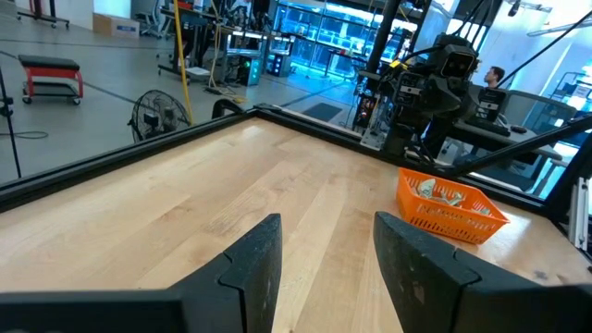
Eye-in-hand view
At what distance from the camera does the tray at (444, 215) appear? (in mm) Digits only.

442

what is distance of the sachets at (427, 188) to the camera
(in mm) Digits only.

514

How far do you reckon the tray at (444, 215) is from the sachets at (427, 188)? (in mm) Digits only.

80

